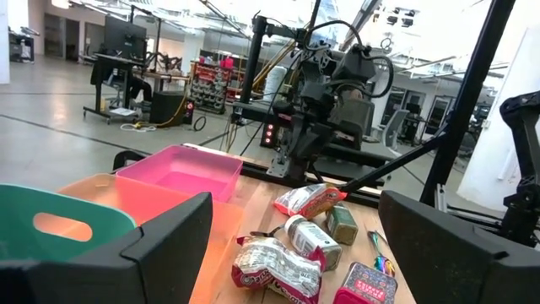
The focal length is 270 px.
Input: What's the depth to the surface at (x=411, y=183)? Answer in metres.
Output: 3.735
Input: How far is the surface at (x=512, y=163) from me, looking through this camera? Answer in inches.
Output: 138.2
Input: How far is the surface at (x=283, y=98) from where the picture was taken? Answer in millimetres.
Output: 1482
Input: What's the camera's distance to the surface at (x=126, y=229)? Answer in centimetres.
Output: 25.5
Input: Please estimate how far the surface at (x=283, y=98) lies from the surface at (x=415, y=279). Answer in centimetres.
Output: 143.8
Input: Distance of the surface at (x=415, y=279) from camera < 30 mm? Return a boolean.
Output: False
